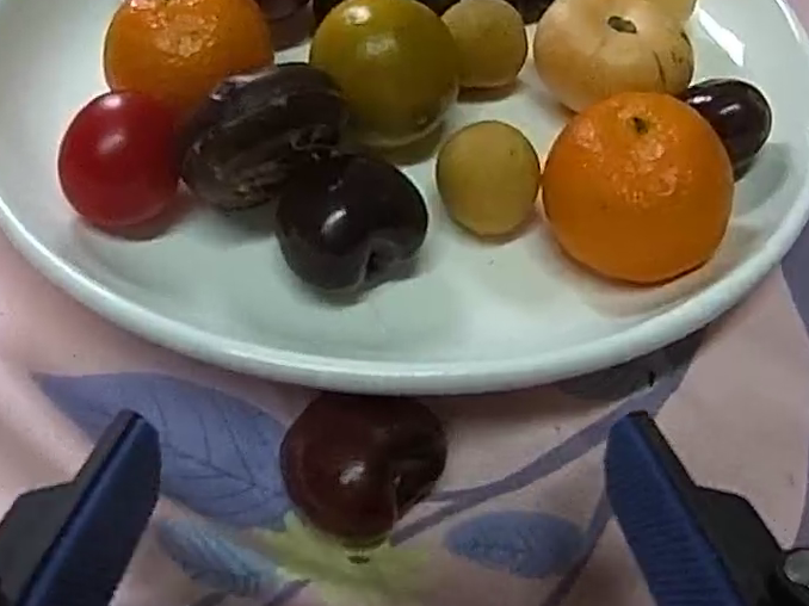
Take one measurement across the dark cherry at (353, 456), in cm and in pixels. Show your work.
True size ≈ 2.9 cm
Edge pixels: (296, 418), (421, 501)
Size in pixels = √((421 − 296)² + (501 − 418)²) = 150 px
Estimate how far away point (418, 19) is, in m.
0.18
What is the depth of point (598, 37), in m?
0.19
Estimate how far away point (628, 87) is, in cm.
18.4
